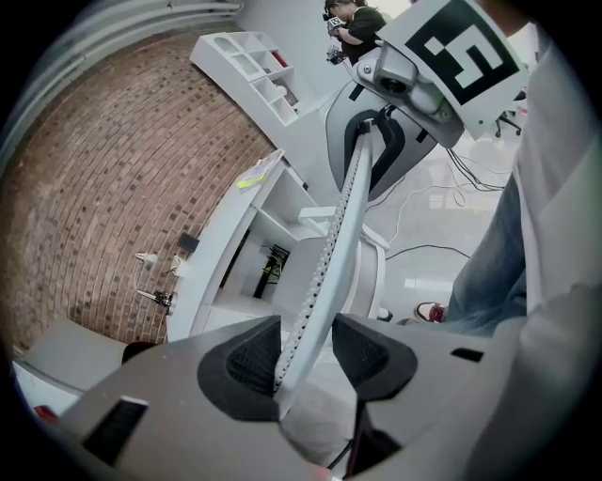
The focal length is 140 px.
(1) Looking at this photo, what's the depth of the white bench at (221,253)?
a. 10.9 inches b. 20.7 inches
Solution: b
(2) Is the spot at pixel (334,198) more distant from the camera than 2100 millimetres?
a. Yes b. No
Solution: b
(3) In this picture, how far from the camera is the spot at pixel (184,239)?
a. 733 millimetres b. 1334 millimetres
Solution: a
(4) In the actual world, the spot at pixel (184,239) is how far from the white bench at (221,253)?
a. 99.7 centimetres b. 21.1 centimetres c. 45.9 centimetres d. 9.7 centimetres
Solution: c
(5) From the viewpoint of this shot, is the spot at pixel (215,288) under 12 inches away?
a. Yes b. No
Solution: b
